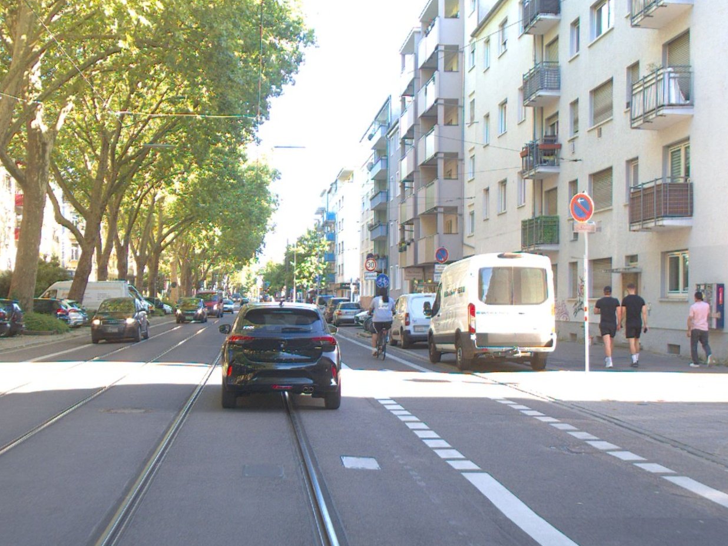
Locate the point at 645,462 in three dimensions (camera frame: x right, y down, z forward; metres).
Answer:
(2.80, 1.81, 9.68)

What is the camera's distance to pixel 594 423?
12493 millimetres

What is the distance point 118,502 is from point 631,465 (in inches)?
204

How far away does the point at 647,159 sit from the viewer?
27.9 m

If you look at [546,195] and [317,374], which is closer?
[317,374]

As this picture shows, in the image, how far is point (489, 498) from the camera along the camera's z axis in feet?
25.6

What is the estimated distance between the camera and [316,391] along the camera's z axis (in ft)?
42.0

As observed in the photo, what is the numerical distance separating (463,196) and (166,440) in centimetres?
4257

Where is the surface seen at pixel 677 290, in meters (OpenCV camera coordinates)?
(8.44, 0.46, 26.29)

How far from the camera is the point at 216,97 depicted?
34836 millimetres

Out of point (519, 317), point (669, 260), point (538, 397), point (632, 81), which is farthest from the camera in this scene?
point (632, 81)

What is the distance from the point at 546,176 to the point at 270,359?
2600cm

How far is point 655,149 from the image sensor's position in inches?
1078

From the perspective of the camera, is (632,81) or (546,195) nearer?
(632,81)

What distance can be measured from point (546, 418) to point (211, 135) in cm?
3948

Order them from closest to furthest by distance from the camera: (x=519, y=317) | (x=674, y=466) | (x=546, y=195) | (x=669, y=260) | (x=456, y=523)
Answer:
(x=456, y=523)
(x=674, y=466)
(x=519, y=317)
(x=669, y=260)
(x=546, y=195)

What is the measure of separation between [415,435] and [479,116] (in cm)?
3811

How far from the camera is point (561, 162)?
35.6 meters

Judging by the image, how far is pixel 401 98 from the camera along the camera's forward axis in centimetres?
6478

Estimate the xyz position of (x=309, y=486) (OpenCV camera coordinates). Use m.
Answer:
(-0.45, 1.69, 7.84)

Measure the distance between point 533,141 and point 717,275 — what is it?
51.1ft

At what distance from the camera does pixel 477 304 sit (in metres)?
21.3

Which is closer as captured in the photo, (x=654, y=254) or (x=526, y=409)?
(x=526, y=409)
